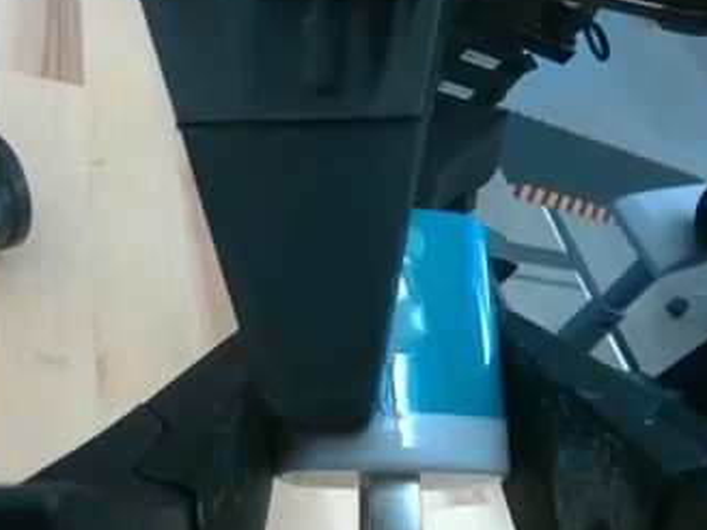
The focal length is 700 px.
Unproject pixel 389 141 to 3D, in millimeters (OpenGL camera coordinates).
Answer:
(4, 14, -77)

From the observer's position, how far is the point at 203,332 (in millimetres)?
306

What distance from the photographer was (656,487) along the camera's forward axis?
0.061 metres

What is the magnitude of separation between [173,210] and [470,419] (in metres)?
0.273

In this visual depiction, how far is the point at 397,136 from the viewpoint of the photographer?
0.077 m

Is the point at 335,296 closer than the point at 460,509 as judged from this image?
Yes

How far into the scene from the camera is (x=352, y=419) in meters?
0.083

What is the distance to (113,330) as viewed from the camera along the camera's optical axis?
11.13 inches

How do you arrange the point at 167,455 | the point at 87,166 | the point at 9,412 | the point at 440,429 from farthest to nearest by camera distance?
the point at 87,166 > the point at 9,412 > the point at 440,429 > the point at 167,455

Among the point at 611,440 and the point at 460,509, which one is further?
the point at 460,509

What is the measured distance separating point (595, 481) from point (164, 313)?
0.829 feet

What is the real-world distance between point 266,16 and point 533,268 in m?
1.938

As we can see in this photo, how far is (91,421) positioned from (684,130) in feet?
10.271

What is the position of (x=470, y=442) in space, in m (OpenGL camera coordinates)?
(0.014, -0.022, -0.088)

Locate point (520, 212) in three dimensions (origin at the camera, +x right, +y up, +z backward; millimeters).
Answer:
(492, 159, -2089)

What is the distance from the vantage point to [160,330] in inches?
11.60

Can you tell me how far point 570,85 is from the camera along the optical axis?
2708 mm

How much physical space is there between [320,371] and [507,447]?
0.028m

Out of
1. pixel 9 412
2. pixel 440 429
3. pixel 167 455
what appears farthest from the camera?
pixel 9 412

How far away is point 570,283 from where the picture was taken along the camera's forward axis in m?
2.007

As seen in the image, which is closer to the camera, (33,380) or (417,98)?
(417,98)

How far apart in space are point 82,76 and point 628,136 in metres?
2.632

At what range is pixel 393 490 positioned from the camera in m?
0.088
